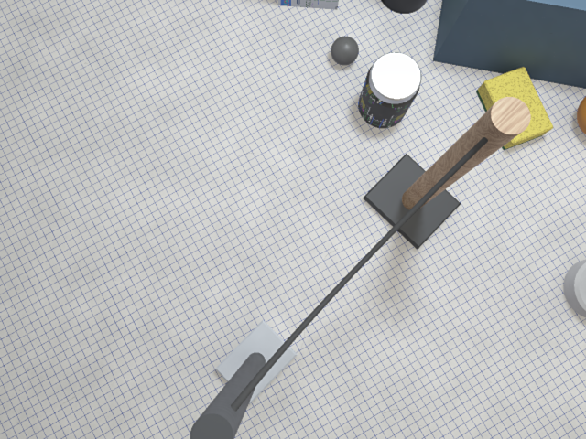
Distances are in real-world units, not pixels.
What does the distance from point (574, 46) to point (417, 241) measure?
312mm

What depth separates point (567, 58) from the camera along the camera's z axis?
0.68 m

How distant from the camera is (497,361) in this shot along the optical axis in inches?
26.84

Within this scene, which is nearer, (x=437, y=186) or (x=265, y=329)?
(x=437, y=186)

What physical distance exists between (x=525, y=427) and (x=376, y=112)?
45.1 cm

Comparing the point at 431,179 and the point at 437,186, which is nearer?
the point at 437,186

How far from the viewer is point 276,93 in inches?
29.16

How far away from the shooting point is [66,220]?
0.71 meters

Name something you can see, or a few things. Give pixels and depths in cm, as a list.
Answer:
- ball (344, 50): 71.2 cm

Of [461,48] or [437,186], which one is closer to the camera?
[437,186]

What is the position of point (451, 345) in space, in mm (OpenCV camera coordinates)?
(210, 166, 685)

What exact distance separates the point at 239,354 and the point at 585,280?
0.45 m

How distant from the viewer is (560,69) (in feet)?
2.32

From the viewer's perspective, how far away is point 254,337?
67.0cm

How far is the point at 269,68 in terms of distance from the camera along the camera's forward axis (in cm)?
74.7

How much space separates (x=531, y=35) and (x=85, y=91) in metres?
0.60

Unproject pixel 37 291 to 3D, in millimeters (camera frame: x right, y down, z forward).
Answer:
(-341, 96, 693)

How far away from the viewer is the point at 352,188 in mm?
719
